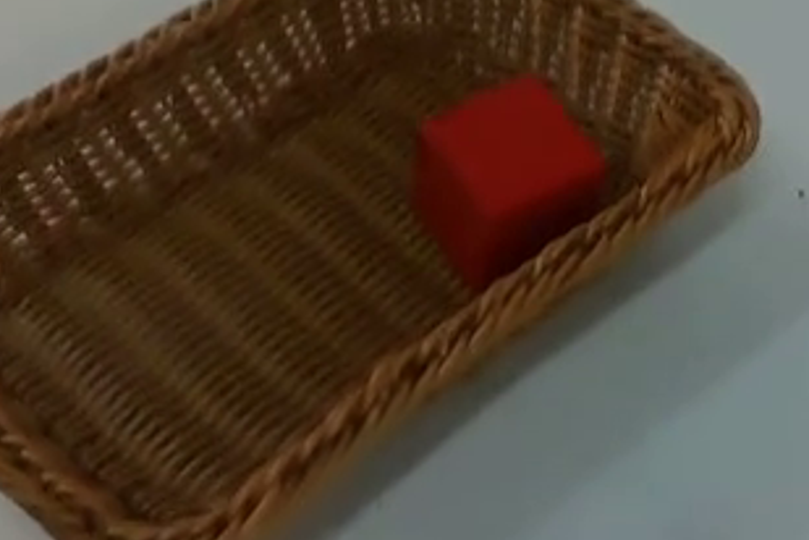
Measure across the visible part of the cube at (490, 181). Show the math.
Real span ~ 7.1 cm
Edges: (423, 228), (578, 121)
Span in pixels = sqrt((578 - 423)**2 + (228 - 121)**2) = 188 px
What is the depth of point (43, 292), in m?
0.578
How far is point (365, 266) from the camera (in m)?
0.584
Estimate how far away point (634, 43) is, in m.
0.594
